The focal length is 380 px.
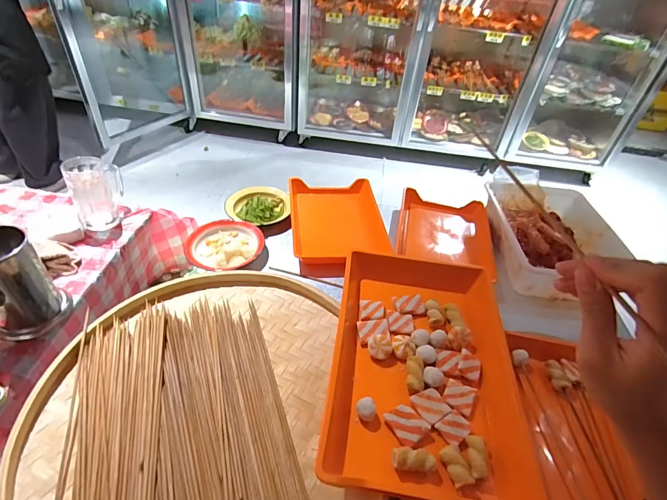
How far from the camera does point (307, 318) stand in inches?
26.25

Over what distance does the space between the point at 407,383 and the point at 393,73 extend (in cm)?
223.8

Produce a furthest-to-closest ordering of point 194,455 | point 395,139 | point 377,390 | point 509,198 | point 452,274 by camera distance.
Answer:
point 395,139, point 509,198, point 452,274, point 377,390, point 194,455

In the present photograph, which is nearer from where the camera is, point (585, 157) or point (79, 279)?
point (79, 279)

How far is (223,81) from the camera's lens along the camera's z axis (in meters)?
2.584

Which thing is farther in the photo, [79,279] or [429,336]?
[79,279]

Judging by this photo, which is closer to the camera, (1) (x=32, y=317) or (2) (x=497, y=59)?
(1) (x=32, y=317)

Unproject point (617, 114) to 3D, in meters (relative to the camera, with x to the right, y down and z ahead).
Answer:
(1.586, -0.760, 2.106)

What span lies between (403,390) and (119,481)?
372 mm

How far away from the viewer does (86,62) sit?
2176 millimetres

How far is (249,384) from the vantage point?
565 mm

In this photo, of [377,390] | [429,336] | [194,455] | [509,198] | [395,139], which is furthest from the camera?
[395,139]

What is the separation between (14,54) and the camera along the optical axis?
144.4 cm

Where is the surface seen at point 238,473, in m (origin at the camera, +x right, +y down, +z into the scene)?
(-0.119, 0.280, 0.473)

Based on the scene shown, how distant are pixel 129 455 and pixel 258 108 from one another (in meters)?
2.231

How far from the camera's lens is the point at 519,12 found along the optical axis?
2139 millimetres

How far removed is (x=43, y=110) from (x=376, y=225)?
1.645 metres

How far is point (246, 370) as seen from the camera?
0.582 meters

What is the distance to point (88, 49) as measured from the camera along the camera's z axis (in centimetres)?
216.5

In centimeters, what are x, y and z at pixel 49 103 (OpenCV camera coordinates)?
(-123.4, -63.8, 163.5)

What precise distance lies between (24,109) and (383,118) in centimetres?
175.5

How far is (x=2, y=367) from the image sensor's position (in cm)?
59.2

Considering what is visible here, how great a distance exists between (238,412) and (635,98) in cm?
250.6
